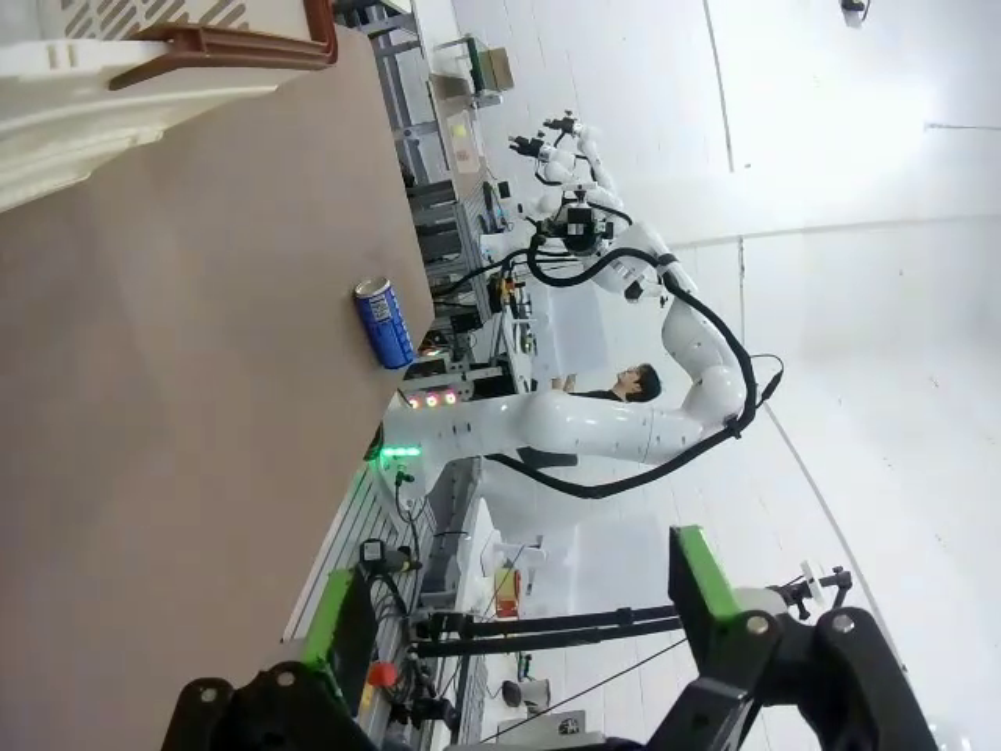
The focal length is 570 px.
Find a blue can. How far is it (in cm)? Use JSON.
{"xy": [377, 304], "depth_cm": 74.7}
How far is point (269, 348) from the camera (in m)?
0.534
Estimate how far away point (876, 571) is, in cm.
241.0
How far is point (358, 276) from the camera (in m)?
0.778
